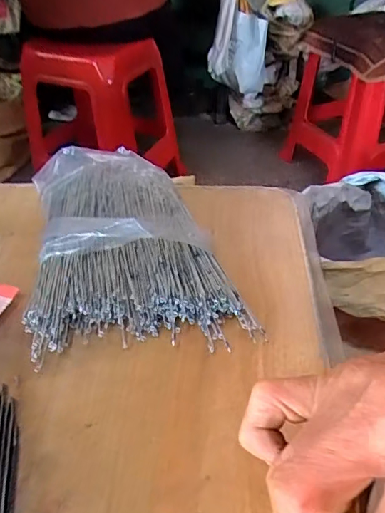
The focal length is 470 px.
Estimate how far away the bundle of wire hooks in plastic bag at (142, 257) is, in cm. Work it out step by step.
Edges: (23, 326), (260, 326)
Actual span ≈ 19.8 cm
Span in the image = 260 - 23 = 237 px
Depth = focal length × actual span / span in the image = 470 × 19.8 / 237 = 39.3 cm
